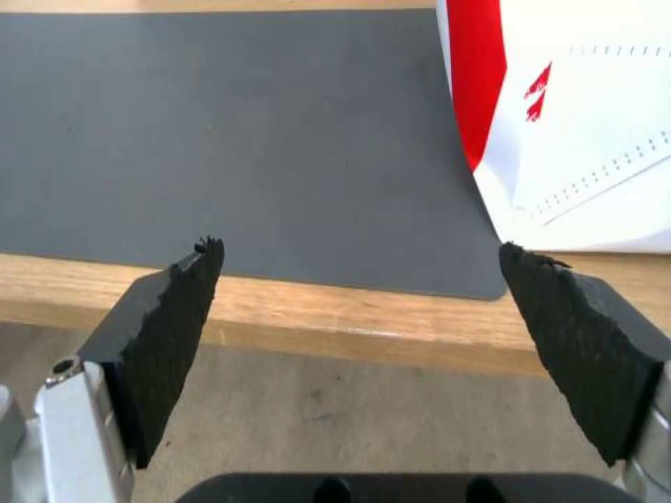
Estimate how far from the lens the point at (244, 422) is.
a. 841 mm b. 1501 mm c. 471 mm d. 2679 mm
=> a.
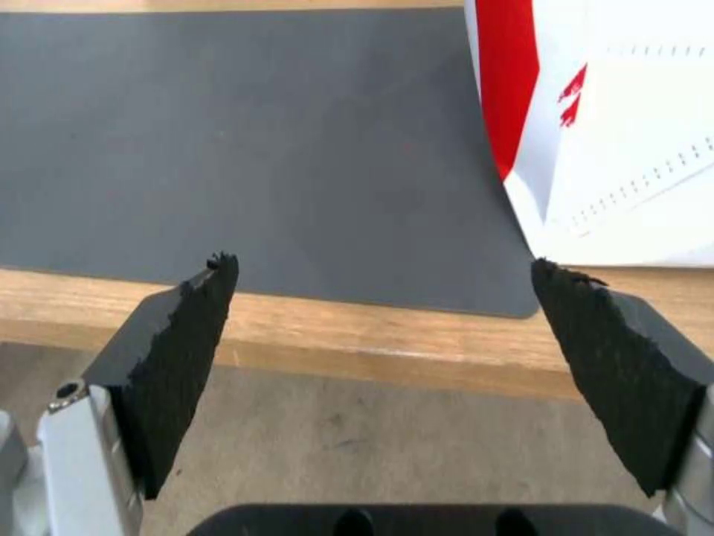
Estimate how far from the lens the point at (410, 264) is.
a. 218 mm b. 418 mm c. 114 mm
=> a.
